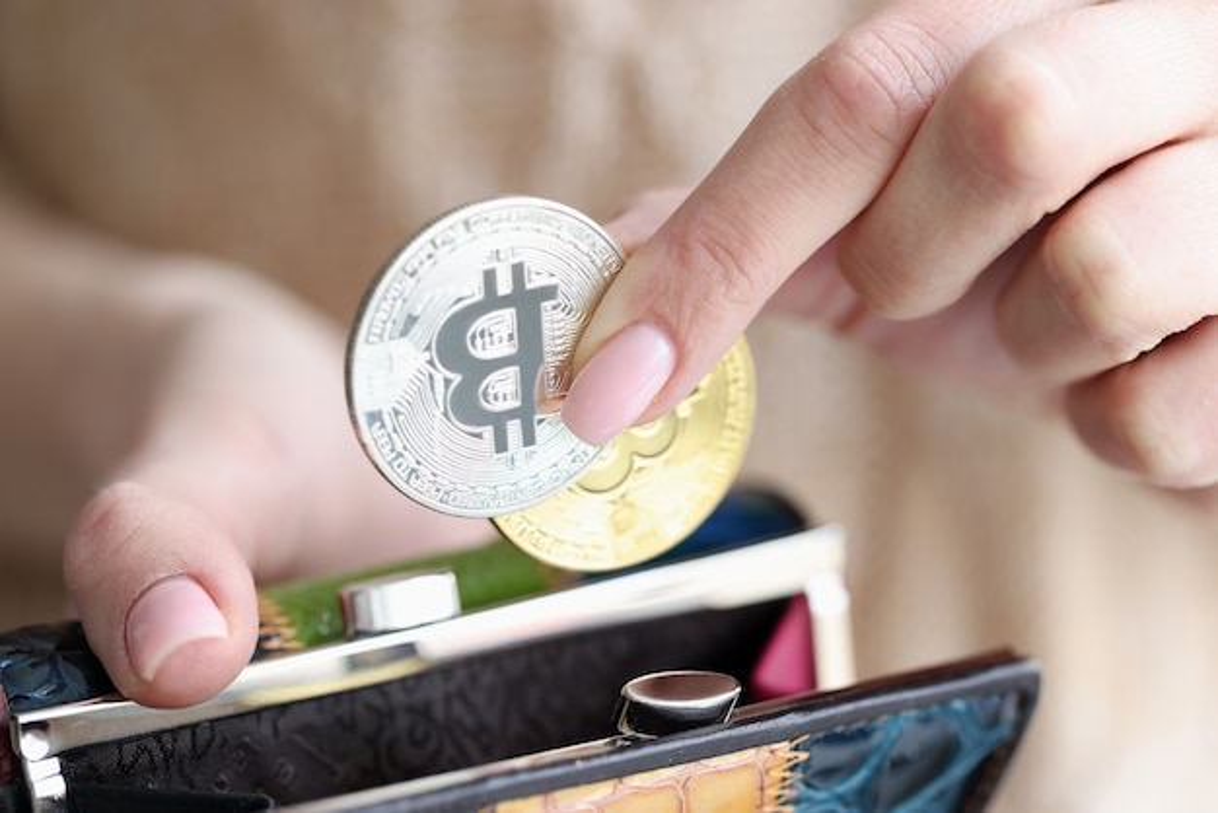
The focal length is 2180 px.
Let me know the depth of the gold bitcoin coin @ <648, 479>. Measure in cm. No need to be exact. 27 cm
